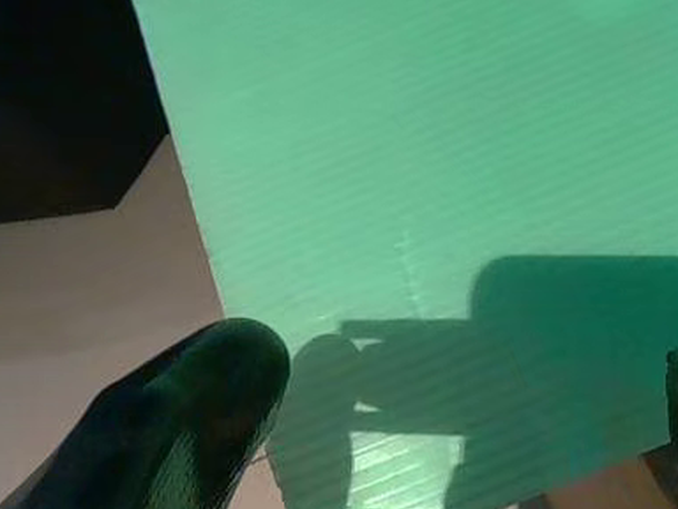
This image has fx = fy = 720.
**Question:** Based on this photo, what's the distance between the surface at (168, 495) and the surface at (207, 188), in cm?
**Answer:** About 10.0cm.

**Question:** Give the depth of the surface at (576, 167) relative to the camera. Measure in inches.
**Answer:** About 5.6in.

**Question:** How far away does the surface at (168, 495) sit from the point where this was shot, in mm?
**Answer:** About 71mm.

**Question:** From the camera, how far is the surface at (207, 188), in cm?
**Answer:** About 16.3cm.

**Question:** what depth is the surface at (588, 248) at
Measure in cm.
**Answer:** About 13.4cm.

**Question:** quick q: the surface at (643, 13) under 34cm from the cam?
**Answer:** Yes.

